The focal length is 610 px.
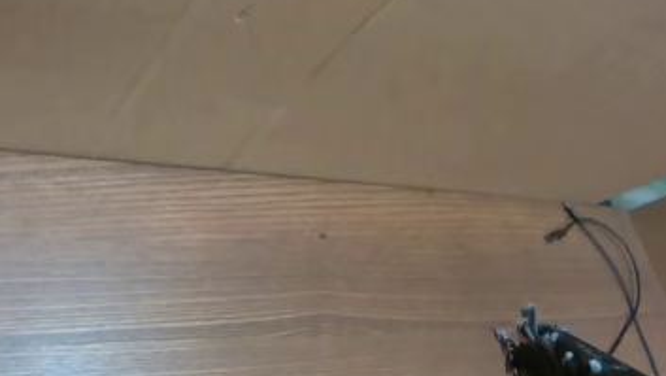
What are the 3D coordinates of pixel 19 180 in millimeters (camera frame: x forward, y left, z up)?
(517, 282, 5)

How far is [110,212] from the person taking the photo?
55.8 centimetres

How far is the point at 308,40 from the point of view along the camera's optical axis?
0.48m

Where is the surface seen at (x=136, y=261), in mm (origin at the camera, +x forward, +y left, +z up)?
(555, 182, -69)

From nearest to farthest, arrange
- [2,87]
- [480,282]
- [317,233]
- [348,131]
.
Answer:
[2,87] < [348,131] < [317,233] < [480,282]

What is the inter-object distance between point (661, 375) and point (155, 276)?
2.418 ft

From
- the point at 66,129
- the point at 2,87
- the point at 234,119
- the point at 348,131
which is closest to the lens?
the point at 2,87

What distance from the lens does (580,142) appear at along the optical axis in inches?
31.40

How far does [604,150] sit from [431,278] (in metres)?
0.28

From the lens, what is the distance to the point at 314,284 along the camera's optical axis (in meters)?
0.67

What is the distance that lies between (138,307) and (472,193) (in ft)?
1.67

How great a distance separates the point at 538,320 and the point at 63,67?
668 millimetres

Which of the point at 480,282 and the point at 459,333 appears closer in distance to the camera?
the point at 459,333

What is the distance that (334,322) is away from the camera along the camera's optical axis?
0.66 metres

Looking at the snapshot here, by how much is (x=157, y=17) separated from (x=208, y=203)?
25.2 cm

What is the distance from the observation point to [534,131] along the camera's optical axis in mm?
740

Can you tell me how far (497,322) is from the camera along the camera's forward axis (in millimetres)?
802

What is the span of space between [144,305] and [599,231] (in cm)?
74.2

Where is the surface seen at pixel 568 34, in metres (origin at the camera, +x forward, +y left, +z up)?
(0.561, -0.201, 0.134)

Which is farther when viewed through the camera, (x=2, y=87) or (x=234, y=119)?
(x=234, y=119)

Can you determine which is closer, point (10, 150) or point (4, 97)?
point (4, 97)

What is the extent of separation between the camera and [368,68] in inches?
21.26

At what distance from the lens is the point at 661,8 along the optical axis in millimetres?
554
